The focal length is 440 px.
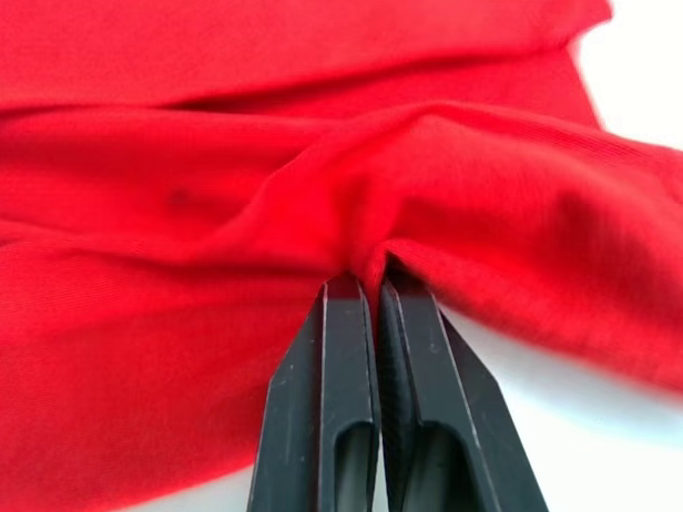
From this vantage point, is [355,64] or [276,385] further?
[355,64]

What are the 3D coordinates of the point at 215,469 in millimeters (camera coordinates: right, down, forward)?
(-24, 40, 82)

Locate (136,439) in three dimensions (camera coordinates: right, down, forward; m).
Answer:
(-0.040, 0.036, 0.084)

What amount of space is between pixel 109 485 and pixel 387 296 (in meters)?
0.06

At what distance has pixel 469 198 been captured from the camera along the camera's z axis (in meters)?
0.08

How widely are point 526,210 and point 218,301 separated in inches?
2.56

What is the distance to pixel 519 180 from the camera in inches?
3.13

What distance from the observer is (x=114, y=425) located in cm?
8.6

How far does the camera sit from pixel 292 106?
0.10 meters

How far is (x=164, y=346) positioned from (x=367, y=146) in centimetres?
5.9

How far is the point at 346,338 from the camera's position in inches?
2.64

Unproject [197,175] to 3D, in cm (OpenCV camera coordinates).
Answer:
(-3.2, -1.8, 9.6)

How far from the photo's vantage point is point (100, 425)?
86mm

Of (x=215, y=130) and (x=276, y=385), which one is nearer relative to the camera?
(x=276, y=385)

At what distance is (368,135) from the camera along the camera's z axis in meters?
0.09

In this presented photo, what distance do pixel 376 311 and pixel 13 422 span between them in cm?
7.6

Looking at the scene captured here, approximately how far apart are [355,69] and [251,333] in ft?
0.21

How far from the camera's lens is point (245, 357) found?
90mm

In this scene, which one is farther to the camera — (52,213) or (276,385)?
(52,213)

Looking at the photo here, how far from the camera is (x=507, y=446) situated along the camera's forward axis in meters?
0.06

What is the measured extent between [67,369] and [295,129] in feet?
0.23
